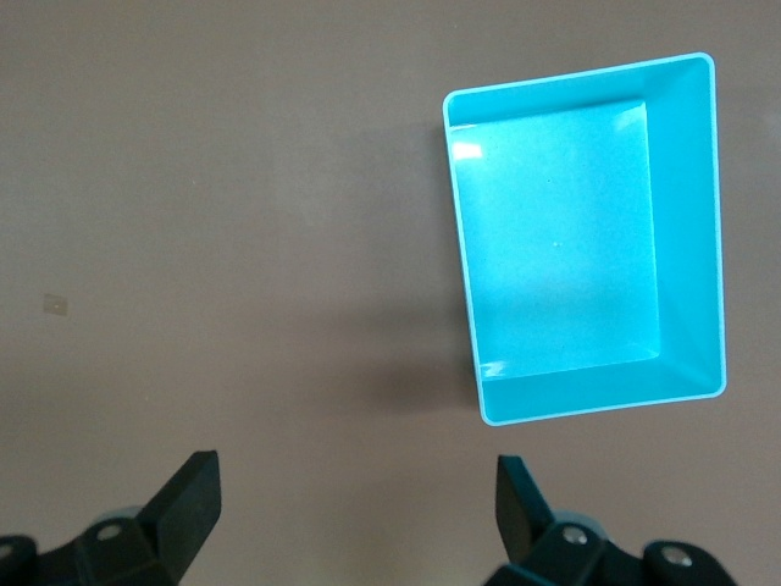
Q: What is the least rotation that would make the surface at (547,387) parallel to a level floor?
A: 87 deg
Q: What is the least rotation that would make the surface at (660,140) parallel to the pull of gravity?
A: 4 deg
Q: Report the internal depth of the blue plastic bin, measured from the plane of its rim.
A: 9.6 centimetres
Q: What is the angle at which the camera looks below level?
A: 81 deg
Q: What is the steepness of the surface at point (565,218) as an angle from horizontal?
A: 0 deg
